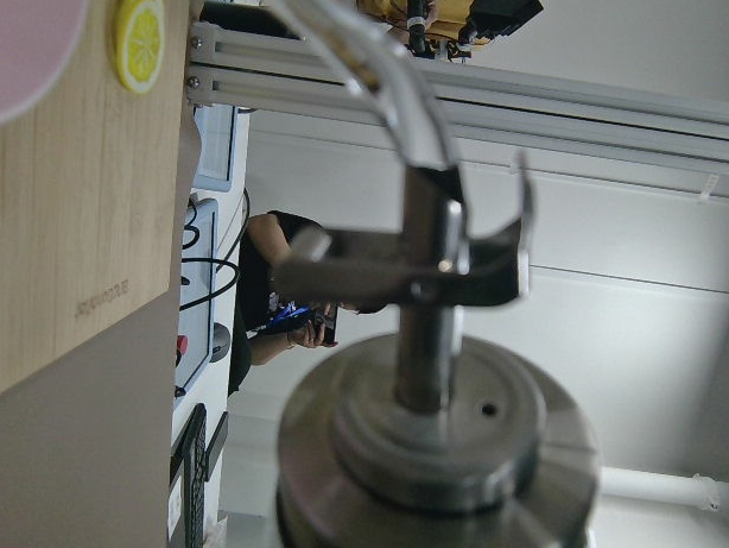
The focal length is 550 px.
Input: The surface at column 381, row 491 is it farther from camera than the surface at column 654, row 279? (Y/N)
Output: N
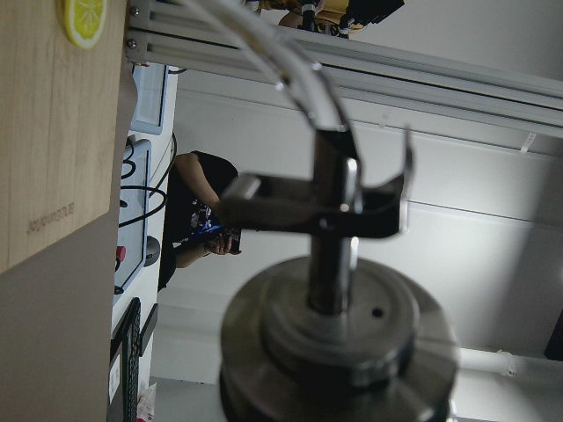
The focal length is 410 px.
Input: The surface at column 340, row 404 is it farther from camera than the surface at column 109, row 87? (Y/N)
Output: N
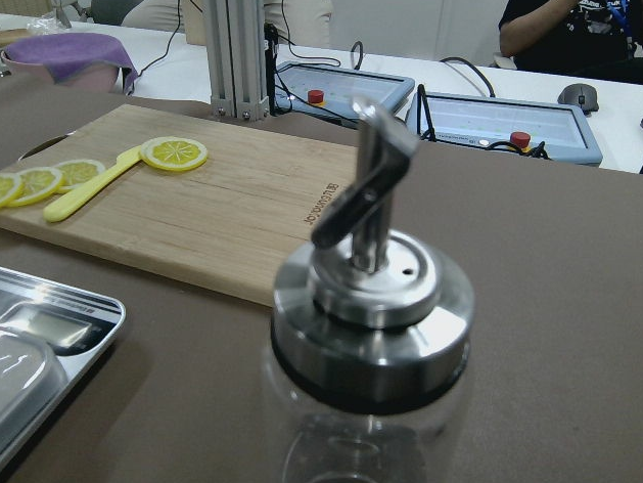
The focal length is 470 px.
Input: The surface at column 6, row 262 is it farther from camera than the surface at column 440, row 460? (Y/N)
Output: Y
